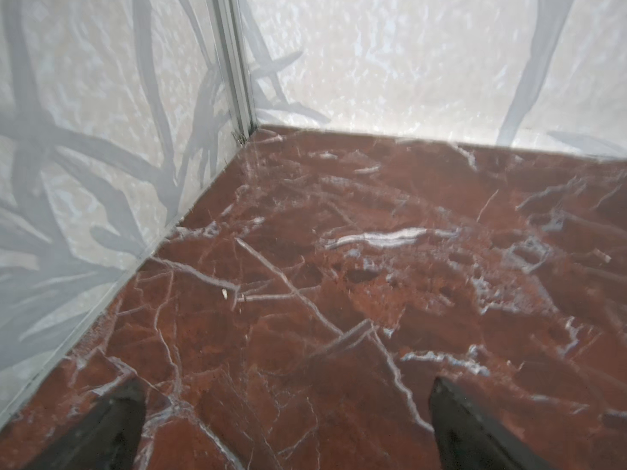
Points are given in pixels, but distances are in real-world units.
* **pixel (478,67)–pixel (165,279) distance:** 428mm
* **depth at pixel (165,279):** 261mm
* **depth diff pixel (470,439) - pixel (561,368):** -130mm
